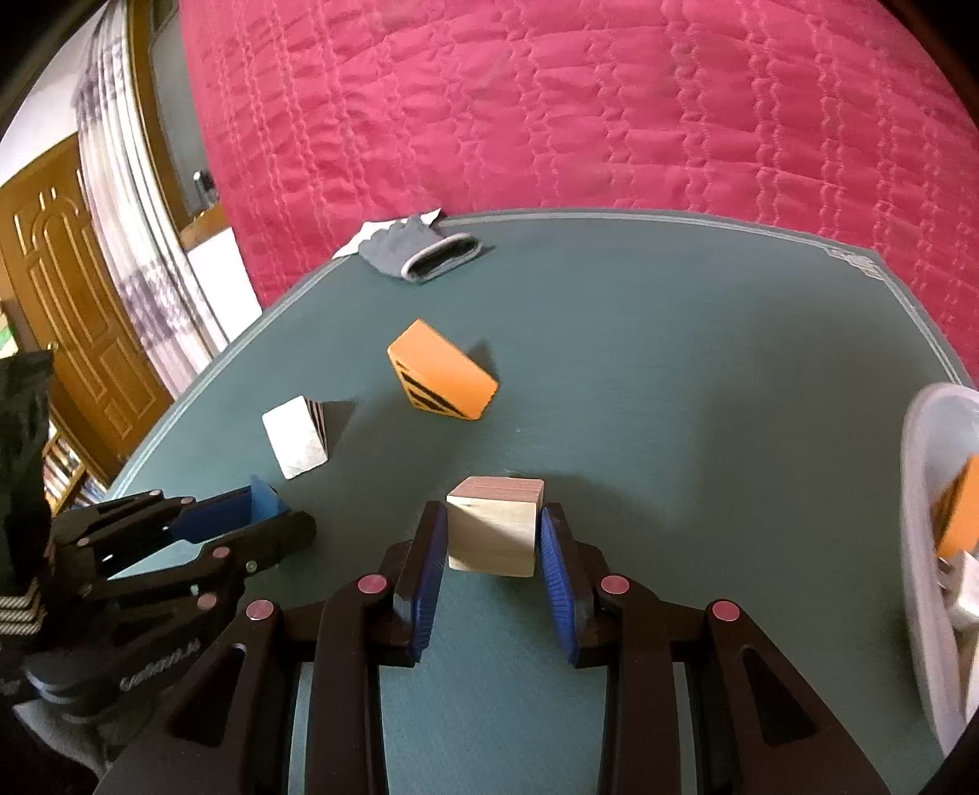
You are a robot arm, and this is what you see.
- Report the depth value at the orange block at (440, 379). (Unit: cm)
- 19.5 cm.
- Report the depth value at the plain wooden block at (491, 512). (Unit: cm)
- 11.5 cm.
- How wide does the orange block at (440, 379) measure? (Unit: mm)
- 39 mm.
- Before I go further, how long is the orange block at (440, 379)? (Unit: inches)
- 2.4 in.
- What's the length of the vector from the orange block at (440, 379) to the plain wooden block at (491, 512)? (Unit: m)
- 0.097 m.
